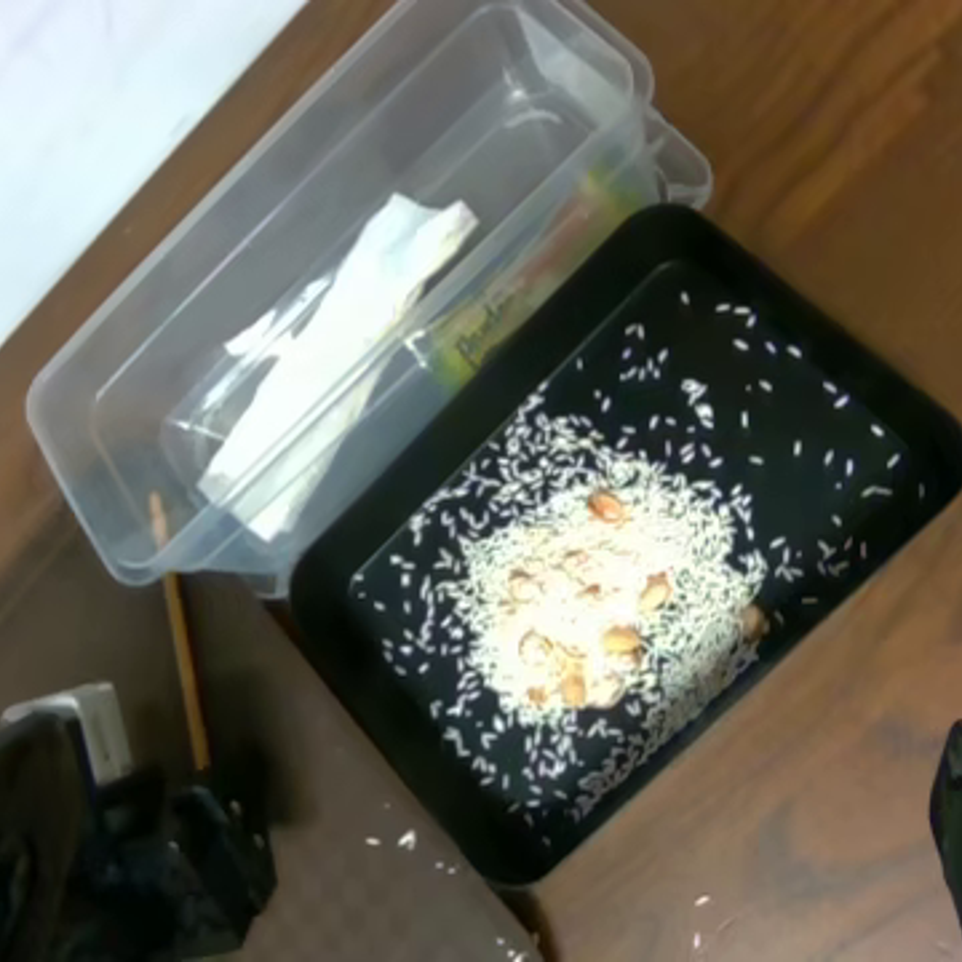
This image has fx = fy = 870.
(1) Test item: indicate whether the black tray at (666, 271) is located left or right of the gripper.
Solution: right
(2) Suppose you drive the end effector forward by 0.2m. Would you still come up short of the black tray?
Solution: yes
